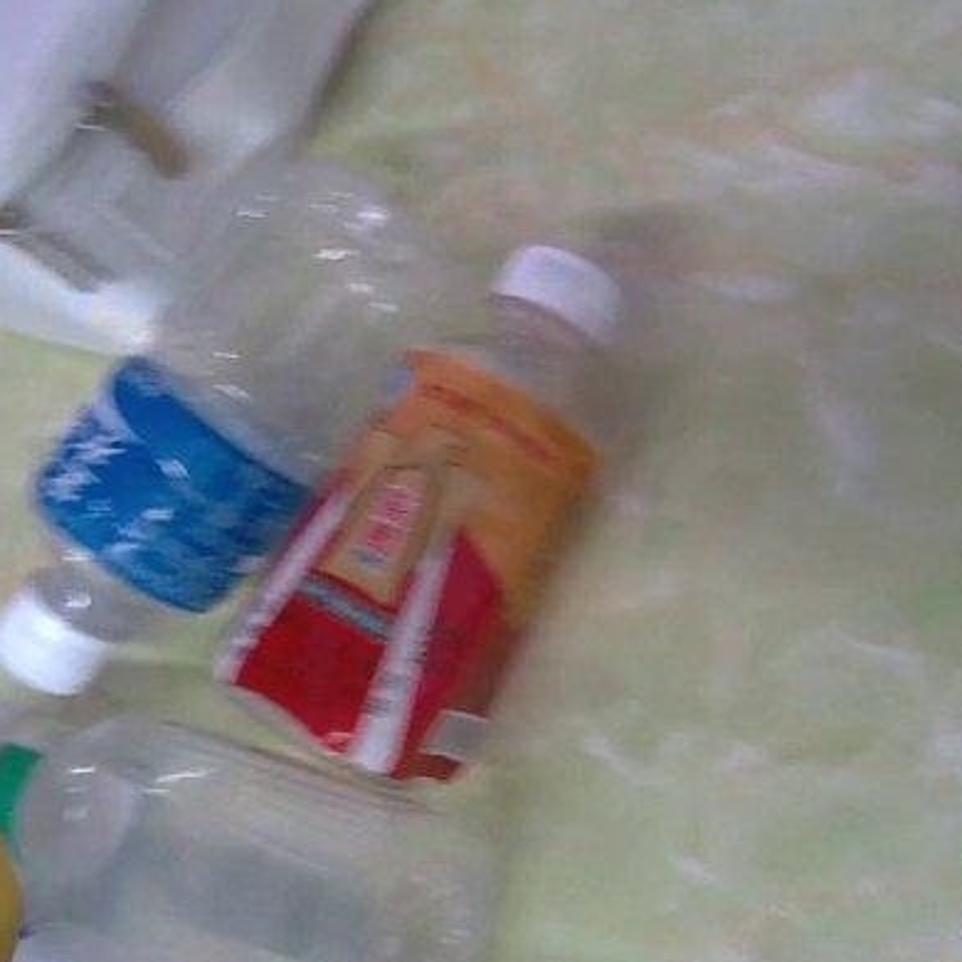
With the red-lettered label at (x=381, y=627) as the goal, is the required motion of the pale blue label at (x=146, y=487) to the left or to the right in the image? right
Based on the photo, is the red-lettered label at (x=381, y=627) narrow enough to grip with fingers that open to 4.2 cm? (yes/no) no
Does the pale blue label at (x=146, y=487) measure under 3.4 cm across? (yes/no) no
